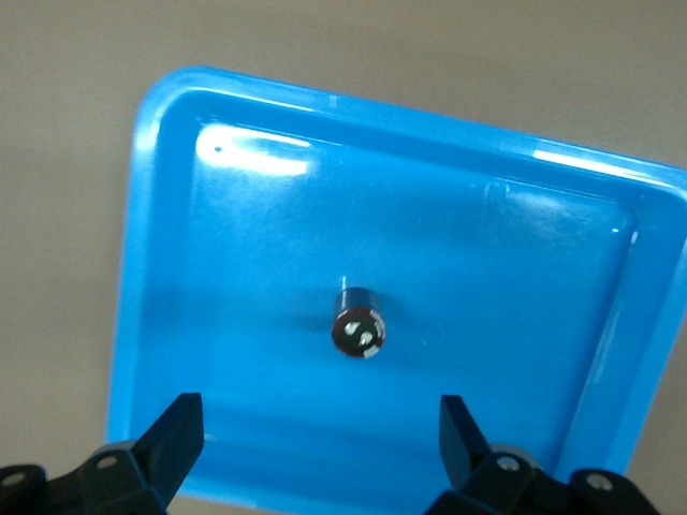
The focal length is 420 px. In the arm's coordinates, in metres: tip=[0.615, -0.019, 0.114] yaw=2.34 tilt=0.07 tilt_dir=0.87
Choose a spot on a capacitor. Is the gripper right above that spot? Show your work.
Capacitor: at (359, 329)
Going straight down, the gripper lands at: (330, 328)
Gap right in the picture ≈ 0.018 m
Gap up in the picture ≈ 0.014 m
Picture right, in the arm's axes = (cos(yaw), sin(yaw)) = (cos(2.34), sin(2.34)) = (-0.696, 0.718)
Picture up, in the arm's axes = (-sin(yaw), cos(yaw)) = (-0.718, -0.696)
Move = gap right * picture right + gap up * picture up = 0.018 * (-0.696, 0.718) + 0.014 * (-0.718, -0.696) = (-0.023, 0.003) m
Goal = tip + move = (0.615, -0.019) + (-0.023, 0.003) = (0.592, -0.016) m
Length of the move = sqrt((-0.023)^2 + 0.003^2) = 0.023 m
Lined up (within 0.02 m)? 0.023 >= 0.02, so no
